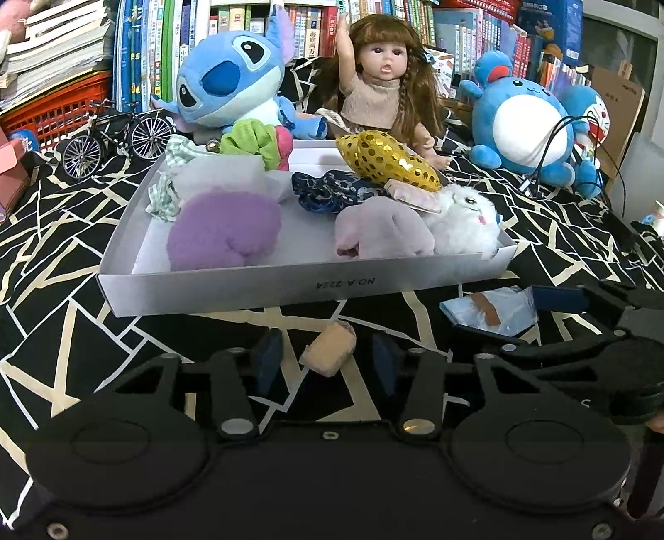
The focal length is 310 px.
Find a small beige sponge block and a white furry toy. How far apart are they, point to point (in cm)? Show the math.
Small beige sponge block: at (330, 349), depth ~ 16.0 cm
White furry toy: at (467, 225), depth ~ 22.2 cm
Offset in the image plane ~ 12.9 cm
Depth offset = 22.2 - 16.0 = 6.2 cm
Straight-line distance = sqrt(offset in the image plane**2 + depth offset**2) = sqrt(12.9**2 + 6.2**2) = 14.3 cm
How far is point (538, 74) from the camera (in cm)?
53.7
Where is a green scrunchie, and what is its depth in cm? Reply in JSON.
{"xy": [250, 137], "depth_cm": 26.4}
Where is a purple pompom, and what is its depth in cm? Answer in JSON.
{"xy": [220, 227], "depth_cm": 18.6}
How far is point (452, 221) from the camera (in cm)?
23.0
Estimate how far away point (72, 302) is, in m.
0.165
